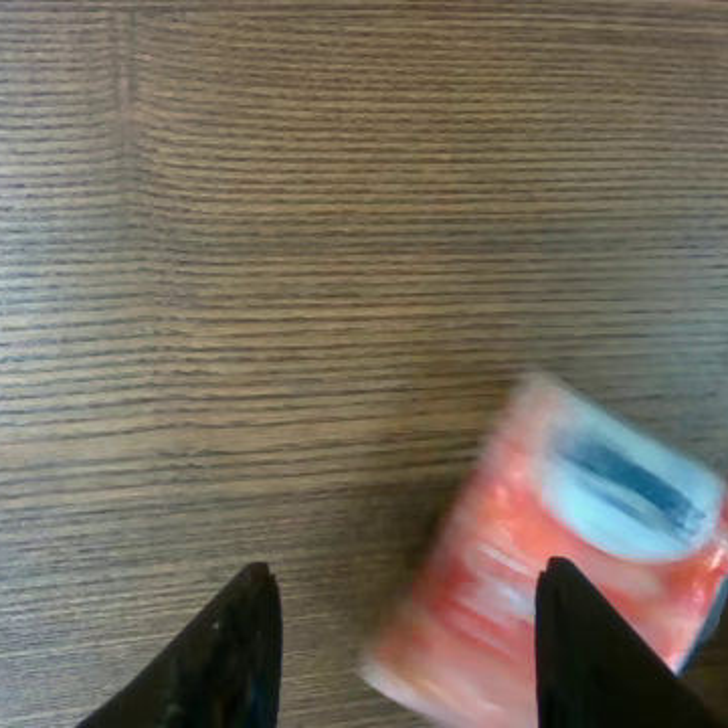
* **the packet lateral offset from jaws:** Right 3.8 cm.
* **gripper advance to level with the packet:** 4.5 cm.
